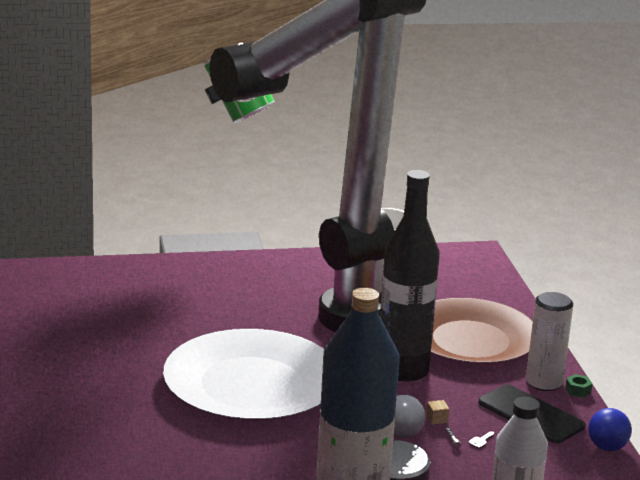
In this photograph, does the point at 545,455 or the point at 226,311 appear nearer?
the point at 545,455

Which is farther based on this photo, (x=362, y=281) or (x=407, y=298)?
(x=362, y=281)

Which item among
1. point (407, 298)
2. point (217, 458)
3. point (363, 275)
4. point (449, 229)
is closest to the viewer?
point (217, 458)

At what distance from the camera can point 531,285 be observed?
15.026 feet

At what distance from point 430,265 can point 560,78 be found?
4213 mm

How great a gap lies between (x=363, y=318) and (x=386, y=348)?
4.5cm

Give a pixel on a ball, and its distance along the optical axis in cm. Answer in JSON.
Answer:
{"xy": [610, 429], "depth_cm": 206.4}

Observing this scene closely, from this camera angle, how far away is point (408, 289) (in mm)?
2175

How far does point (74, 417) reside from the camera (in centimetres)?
210.9

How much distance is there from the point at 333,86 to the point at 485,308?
3690 millimetres

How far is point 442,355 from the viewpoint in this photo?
226.8 centimetres

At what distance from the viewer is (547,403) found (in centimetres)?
218.5

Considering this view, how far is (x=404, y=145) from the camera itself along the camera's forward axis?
18.121 ft

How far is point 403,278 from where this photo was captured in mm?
2170

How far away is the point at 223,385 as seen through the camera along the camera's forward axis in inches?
86.41

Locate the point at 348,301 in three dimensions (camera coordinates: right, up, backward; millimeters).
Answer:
(42, -91, -2349)

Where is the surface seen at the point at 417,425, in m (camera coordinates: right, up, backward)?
(0.128, -0.243, -2.077)

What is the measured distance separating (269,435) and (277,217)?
9.356ft
